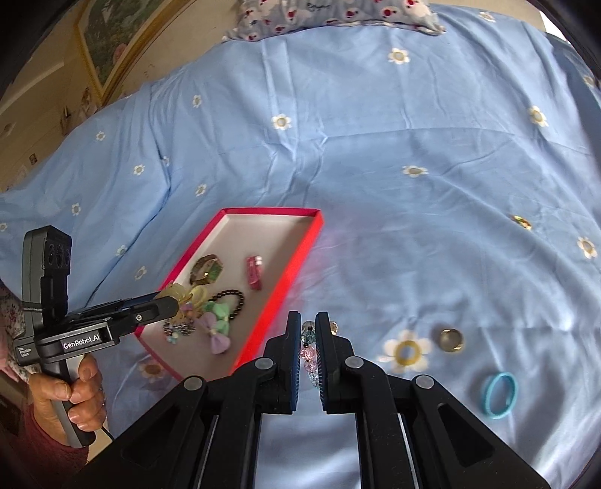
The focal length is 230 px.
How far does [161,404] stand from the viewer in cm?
5.2

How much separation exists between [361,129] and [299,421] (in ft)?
1.675

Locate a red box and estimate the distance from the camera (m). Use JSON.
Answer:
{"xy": [300, 259], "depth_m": 0.298}

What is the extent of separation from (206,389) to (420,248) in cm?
26.1

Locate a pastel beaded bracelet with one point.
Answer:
(309, 356)

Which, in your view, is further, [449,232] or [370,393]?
[449,232]

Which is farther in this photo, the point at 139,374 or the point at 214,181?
the point at 214,181

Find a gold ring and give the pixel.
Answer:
(450, 340)

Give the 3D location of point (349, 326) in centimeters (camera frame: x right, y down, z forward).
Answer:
(4.4, 6.9, 22.3)

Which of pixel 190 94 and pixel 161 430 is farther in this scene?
pixel 190 94

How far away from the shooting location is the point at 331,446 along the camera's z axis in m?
0.136

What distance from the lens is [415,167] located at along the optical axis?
1.188ft

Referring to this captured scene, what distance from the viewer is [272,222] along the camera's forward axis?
38.2cm

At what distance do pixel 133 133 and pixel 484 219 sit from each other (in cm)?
111.6

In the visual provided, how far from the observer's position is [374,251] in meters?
0.280

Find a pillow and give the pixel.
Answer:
[338, 14]

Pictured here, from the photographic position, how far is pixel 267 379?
0.072 metres

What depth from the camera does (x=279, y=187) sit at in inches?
19.68

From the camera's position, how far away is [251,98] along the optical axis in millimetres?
472

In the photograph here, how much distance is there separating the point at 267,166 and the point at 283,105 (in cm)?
16.1

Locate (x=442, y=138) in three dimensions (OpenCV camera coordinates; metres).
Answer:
(0.264, -0.229, 0.344)
